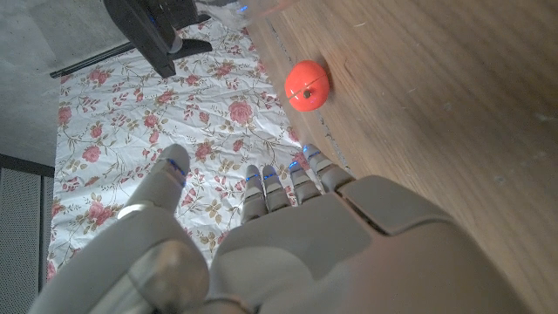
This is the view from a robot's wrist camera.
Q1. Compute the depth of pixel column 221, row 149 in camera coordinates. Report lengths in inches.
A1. about 25.4 inches

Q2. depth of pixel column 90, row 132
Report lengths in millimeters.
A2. about 733 millimeters

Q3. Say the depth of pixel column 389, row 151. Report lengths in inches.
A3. about 7.6 inches

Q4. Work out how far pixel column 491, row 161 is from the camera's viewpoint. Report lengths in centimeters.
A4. about 10.8 centimeters

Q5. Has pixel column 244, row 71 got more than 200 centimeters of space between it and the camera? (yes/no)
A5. no

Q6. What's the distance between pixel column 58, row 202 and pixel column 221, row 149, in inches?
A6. about 22.2 inches

